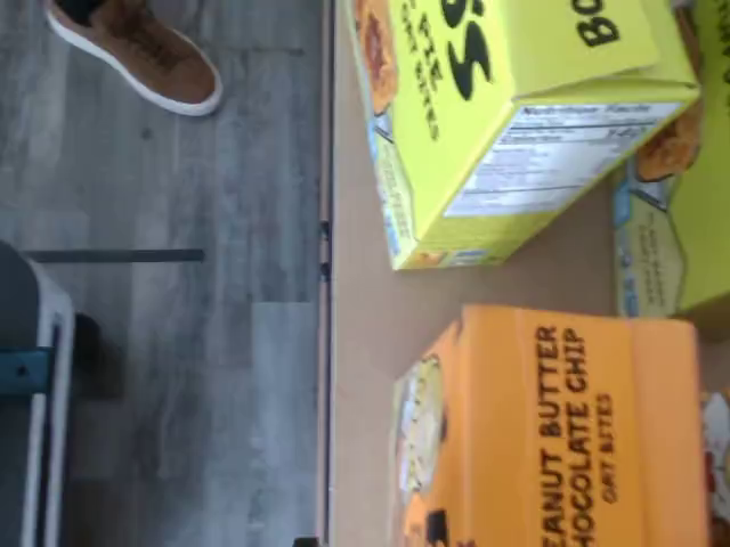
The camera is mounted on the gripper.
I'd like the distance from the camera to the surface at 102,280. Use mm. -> 1007
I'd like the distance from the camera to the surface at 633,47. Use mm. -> 155
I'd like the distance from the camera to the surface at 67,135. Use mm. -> 1059
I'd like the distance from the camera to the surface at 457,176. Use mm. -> 199
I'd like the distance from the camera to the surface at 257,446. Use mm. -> 963
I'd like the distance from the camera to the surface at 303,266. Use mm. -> 1034
